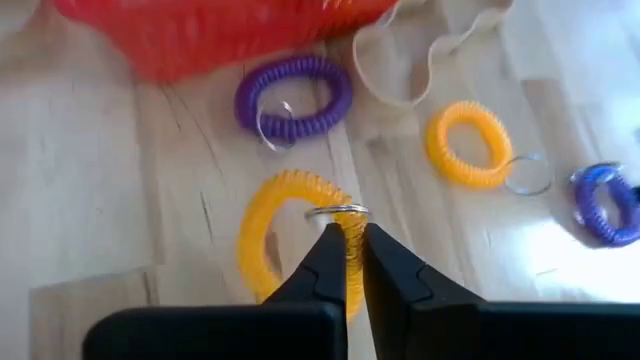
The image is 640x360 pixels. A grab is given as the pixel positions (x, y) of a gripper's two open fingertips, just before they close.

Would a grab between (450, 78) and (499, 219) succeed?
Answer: Yes

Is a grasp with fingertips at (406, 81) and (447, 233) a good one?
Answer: No

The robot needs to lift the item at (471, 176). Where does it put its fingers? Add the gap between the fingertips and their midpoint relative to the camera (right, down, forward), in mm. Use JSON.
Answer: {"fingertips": [[449, 83], [488, 217]], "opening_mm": 80, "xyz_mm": [79, -18, 181]}

